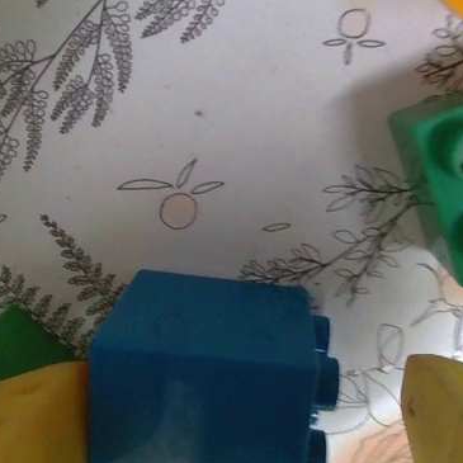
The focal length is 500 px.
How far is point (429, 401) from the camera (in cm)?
8.1
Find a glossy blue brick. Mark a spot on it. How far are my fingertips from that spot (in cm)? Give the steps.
Where the fingertips would meet: pixel (248, 383), depth ≈ 9.4 cm
Glossy blue brick: pixel (213, 372), depth ≈ 8.1 cm
Ahead = object depth - fingertip depth = 8.1 - 9.4 = -1.3 cm
Right of the fingertips ≈ -0.6 cm
Down from the fingertips ≈ -0.6 cm
Total distance = √(ahead² + right² + down²) = √((-1.3)² + (-0.6)² + (-0.6)²) = 1.6 cm
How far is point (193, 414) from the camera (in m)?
0.08
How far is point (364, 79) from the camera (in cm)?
9.8
